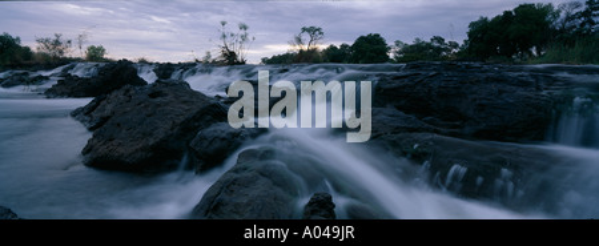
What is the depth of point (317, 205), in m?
2.624
